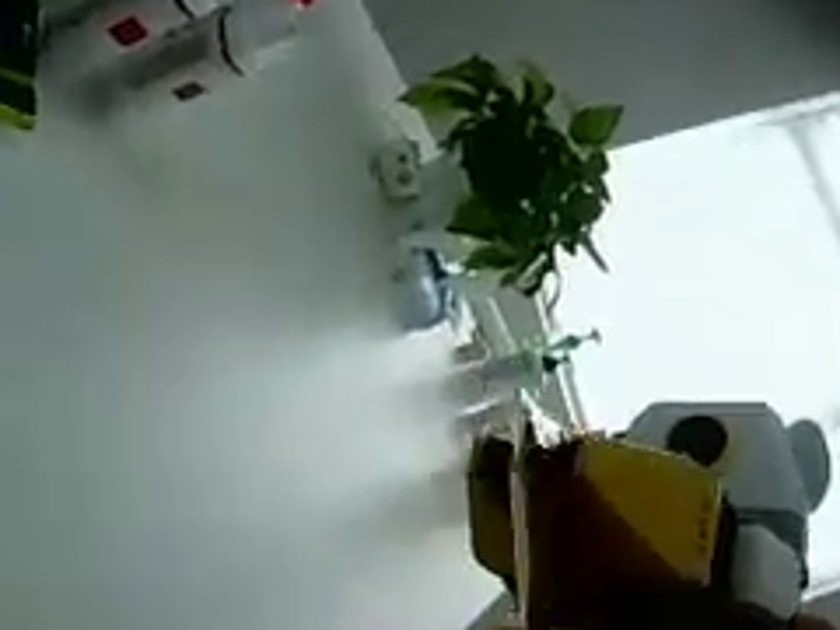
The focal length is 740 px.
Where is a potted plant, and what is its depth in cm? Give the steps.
Pixel: (530, 204)
Opposite edges: (501, 70), (561, 254)
Span in pixels = sqrt((561 - 501)^2 + (254 - 70)^2) = 194 px
Actual span: about 30.5 cm
Distance from the camera = focal length * actual span / span in pixels = 740 * 30.5 / 194 = 116.3 cm
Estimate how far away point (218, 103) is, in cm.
51.3
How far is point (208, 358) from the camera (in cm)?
39.4
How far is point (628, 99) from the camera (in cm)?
264.2
